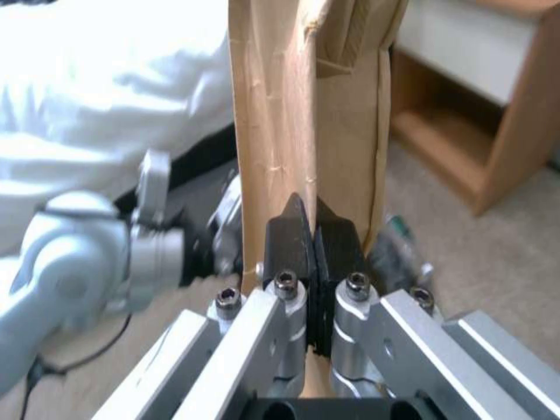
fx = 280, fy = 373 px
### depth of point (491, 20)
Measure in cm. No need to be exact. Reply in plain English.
The z-distance from the camera to point (491, 20) is 62 cm.

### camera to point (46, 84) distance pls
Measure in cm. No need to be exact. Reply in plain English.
The z-distance from the camera to point (46, 84) is 54 cm.

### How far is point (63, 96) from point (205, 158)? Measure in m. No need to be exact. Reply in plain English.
Point (63, 96) and point (205, 158) sit about 0.35 m from each other.

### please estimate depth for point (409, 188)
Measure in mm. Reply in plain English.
The estimated depth of point (409, 188) from the camera is 901 mm.

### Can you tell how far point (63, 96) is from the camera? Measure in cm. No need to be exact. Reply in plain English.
The camera is separated from point (63, 96) by 55 cm.

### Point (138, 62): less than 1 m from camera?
Yes

